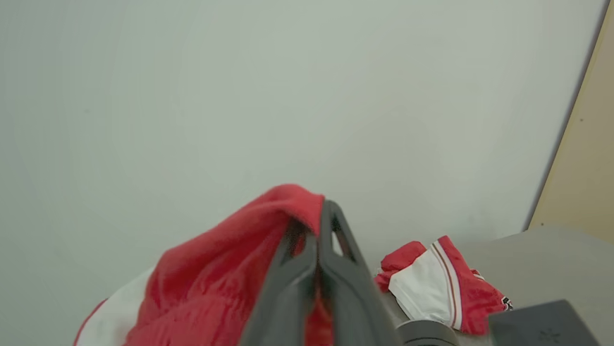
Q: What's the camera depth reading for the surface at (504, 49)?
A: It's 108.7 cm away.
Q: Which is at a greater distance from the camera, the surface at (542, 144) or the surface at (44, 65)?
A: I think the surface at (542, 144).
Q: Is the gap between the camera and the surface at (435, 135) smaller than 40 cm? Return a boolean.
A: false
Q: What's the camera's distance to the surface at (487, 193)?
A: Approximately 133.5 cm.
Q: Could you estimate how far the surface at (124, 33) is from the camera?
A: Looks like 52.8 cm.
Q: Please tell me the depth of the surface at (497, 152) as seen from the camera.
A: Looks like 127.0 cm.
